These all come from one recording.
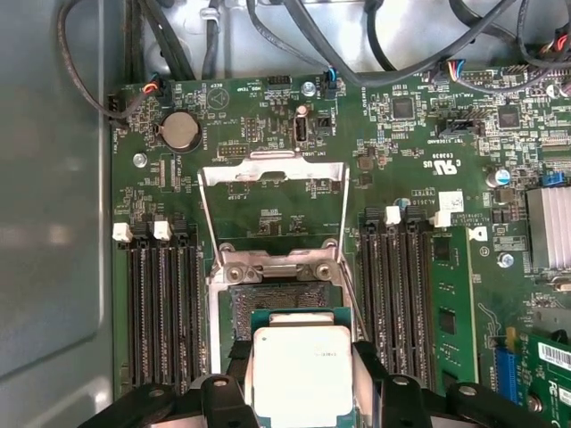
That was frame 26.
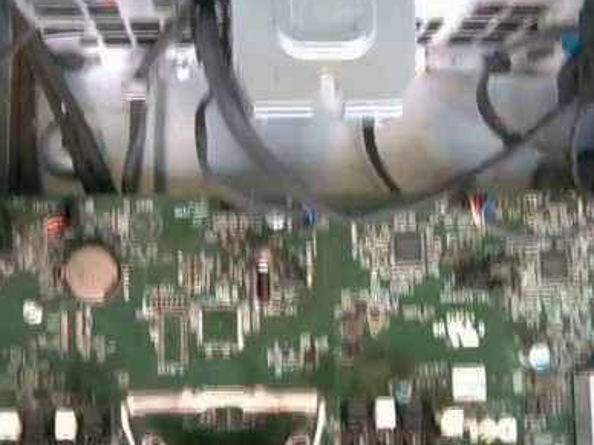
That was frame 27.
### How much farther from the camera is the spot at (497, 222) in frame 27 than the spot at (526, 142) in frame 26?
6 cm

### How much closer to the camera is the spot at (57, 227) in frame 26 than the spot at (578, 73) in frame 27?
5 cm

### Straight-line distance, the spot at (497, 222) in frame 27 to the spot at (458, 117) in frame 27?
about 5 cm

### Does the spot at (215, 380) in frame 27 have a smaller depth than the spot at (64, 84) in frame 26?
no

